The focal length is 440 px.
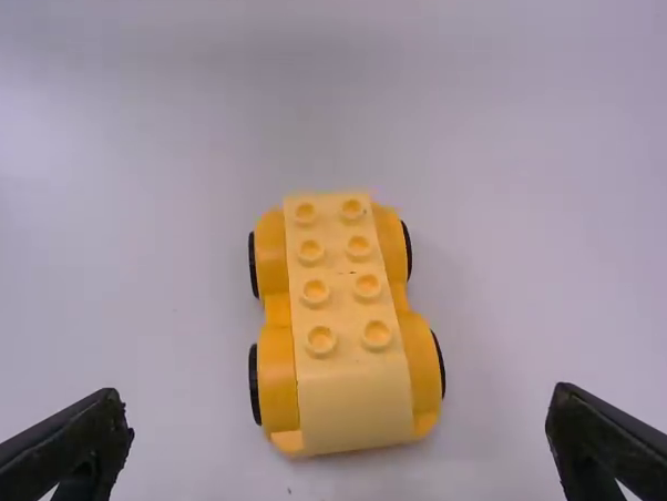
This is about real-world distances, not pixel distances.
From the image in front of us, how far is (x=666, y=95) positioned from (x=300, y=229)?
0.261 m

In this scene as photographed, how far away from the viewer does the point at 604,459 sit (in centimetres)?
7.5

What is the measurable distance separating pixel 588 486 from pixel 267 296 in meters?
0.106

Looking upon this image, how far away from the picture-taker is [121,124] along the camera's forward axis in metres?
0.246

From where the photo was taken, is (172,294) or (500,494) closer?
(500,494)

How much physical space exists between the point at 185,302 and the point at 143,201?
0.064 metres

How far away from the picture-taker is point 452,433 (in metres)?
0.148

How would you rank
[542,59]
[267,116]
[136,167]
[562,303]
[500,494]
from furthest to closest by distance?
[542,59], [267,116], [136,167], [562,303], [500,494]

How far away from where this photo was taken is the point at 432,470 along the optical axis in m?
0.141

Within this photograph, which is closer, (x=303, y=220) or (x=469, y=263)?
(x=303, y=220)

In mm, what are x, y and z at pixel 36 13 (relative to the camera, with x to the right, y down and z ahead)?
(-222, -176, 322)

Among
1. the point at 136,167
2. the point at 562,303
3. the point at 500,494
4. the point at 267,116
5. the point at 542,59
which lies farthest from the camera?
the point at 542,59

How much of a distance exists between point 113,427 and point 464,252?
15.2 centimetres

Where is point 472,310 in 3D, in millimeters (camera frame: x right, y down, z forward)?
(57, 25, 176)

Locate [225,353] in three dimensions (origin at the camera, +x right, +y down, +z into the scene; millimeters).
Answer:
(-41, 39, 165)

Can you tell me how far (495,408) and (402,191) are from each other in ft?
0.356

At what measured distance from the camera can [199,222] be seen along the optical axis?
0.667 ft

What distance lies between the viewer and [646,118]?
0.827ft

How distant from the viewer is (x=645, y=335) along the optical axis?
6.70 inches

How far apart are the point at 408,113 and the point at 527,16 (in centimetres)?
15.8

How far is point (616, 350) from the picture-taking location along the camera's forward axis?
0.166 m

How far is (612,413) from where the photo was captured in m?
0.075
